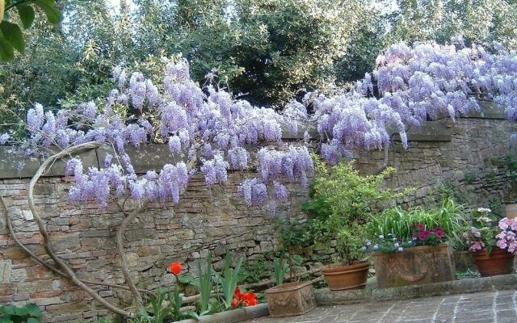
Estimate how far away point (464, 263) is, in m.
5.438
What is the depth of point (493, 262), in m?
4.777
